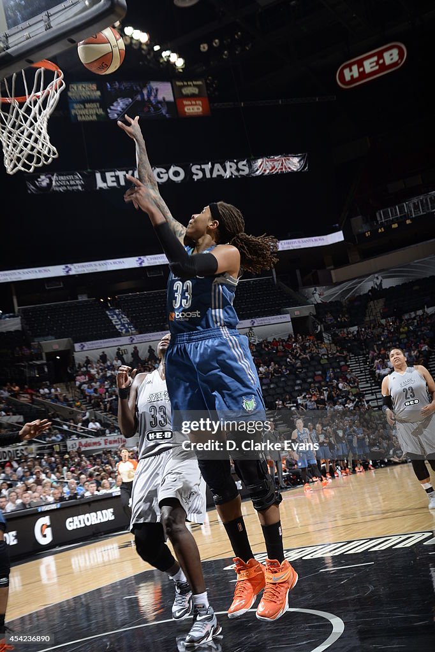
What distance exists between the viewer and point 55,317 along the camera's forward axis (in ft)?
91.2

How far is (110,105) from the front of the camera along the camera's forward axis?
24016mm

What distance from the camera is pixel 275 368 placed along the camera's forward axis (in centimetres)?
2467

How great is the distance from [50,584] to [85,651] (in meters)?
4.35

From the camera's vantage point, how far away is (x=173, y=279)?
3836 millimetres

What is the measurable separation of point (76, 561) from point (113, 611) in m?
5.01

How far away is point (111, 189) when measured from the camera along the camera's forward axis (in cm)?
2478

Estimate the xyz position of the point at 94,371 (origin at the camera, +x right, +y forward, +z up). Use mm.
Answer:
(-4895, 24688, -1809)

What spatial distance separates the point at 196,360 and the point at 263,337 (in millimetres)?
25613

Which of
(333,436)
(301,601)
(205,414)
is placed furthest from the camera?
(333,436)

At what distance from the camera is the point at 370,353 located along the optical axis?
2619 centimetres

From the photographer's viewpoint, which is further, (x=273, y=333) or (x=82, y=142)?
(x=273, y=333)

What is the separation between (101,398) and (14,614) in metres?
16.6

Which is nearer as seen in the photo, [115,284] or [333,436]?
[333,436]

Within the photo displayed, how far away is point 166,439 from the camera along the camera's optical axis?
5004 millimetres

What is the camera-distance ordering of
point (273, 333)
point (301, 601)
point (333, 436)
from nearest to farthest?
1. point (301, 601)
2. point (333, 436)
3. point (273, 333)

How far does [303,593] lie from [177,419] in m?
2.00

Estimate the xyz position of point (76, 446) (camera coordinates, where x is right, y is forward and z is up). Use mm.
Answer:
(-3883, 17109, -3322)

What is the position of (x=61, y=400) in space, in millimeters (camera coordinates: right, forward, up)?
(-5629, 22469, -2682)

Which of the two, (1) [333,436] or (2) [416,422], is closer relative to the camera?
(2) [416,422]

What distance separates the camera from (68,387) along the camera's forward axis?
79.1 ft

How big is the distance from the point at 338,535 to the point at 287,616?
11.5ft

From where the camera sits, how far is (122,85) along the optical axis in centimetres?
2411
